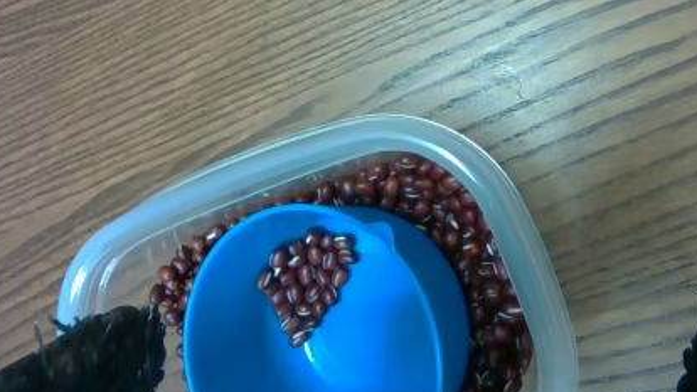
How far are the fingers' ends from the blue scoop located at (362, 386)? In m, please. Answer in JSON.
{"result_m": 0.117}
